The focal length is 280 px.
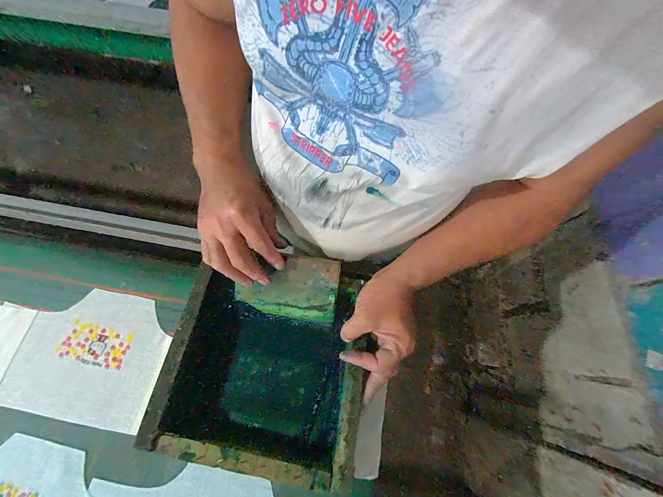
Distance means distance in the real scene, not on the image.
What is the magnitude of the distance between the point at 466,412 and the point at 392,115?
126.6cm

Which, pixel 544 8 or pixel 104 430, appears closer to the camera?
pixel 544 8

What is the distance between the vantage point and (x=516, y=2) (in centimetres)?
16.8

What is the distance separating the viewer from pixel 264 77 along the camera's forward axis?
27.9 cm

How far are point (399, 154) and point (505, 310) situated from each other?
1.013 m

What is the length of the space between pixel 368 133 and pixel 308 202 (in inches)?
4.06

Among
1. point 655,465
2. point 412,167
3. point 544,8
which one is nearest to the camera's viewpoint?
point 544,8

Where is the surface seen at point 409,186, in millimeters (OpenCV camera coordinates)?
(83, -66, 297)

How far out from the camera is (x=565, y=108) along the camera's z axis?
0.692 ft

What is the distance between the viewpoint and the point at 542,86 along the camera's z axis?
0.199 meters

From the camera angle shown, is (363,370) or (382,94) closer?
(382,94)

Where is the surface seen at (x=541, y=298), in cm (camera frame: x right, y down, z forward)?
(67.2, 15.9, 89.7)

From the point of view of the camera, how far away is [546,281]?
89.2 cm

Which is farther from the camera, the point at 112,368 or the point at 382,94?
the point at 112,368

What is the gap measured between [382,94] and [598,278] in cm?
83.7

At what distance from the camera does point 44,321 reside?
407mm

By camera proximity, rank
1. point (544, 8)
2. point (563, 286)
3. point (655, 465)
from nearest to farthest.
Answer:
point (544, 8)
point (655, 465)
point (563, 286)

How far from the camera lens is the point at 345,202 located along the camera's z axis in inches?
12.56

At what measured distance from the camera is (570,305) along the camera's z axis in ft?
2.611

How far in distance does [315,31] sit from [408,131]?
0.108m

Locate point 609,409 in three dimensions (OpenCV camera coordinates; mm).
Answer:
(693, 402, 699)

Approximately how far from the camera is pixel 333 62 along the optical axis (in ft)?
0.761

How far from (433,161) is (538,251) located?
89.8 cm
